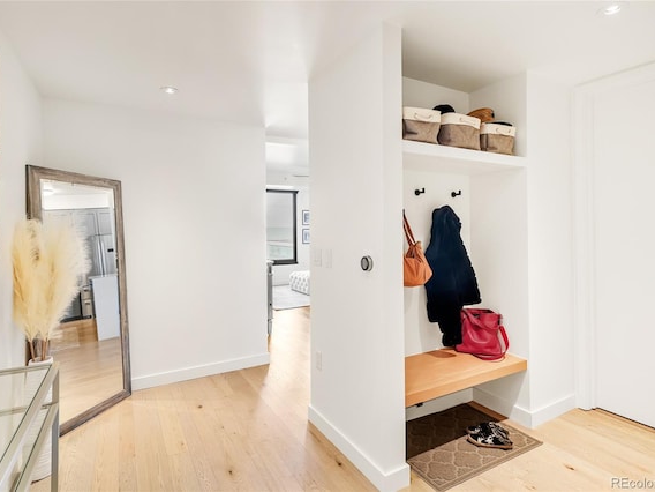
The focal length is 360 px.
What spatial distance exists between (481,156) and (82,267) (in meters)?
2.51

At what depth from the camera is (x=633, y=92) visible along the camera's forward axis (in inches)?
96.7

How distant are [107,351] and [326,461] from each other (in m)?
1.84

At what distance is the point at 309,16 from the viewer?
1.73 metres

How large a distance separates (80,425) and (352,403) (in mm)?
1884

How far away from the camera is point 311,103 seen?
8.04ft

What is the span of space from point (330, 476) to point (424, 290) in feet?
4.25

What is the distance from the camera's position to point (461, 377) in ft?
7.09

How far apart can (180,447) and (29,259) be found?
1386mm

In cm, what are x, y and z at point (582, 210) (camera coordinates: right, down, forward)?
(185, -25, 269)

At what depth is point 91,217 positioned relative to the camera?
2615mm

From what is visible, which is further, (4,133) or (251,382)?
(251,382)

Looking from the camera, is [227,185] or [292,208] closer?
[227,185]

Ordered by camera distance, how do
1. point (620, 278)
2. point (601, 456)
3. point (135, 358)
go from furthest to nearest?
point (135, 358) > point (620, 278) > point (601, 456)

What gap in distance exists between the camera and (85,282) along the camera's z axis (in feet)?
8.34

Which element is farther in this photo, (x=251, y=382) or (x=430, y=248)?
(x=251, y=382)

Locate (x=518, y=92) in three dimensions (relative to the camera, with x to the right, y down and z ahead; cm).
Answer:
(127, -102, 247)

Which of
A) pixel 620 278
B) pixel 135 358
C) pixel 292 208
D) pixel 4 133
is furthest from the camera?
pixel 292 208

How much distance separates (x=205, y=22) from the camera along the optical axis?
176cm

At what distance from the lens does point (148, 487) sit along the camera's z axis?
185cm

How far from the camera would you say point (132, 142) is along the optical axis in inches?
116

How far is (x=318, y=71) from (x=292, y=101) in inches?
23.1

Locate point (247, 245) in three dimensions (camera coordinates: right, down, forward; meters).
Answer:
(-0.79, -0.01, 3.53)
